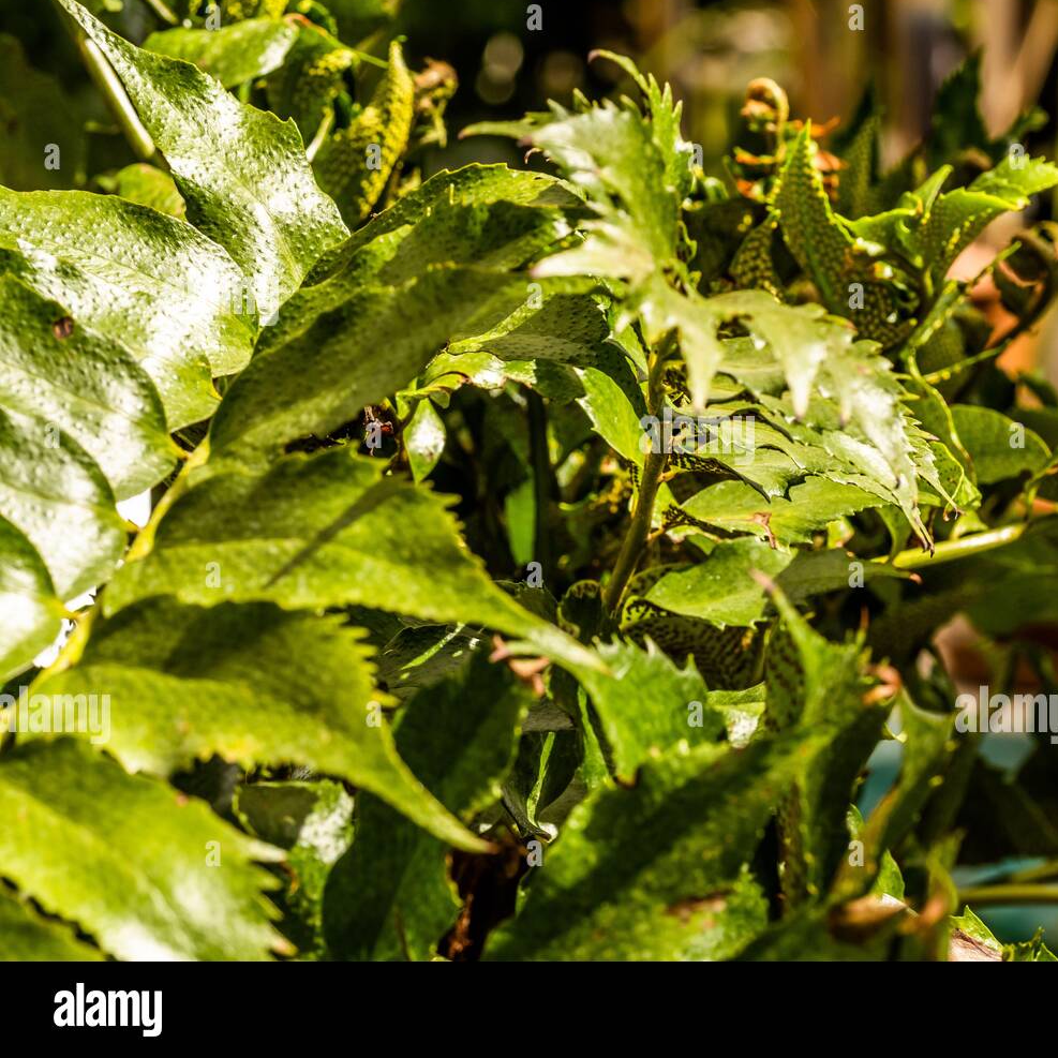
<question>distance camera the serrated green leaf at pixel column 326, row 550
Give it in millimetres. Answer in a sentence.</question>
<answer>In this image, the depth of the serrated green leaf at pixel column 326, row 550 is roughly 365mm.</answer>
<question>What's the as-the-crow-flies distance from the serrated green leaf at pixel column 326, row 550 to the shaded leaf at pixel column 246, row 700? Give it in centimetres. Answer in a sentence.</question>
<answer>The serrated green leaf at pixel column 326, row 550 and the shaded leaf at pixel column 246, row 700 are 2.7cm apart.</answer>
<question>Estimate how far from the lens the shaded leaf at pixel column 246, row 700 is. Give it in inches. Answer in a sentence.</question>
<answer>The shaded leaf at pixel column 246, row 700 appears at a camera distance of 14.1in.</answer>
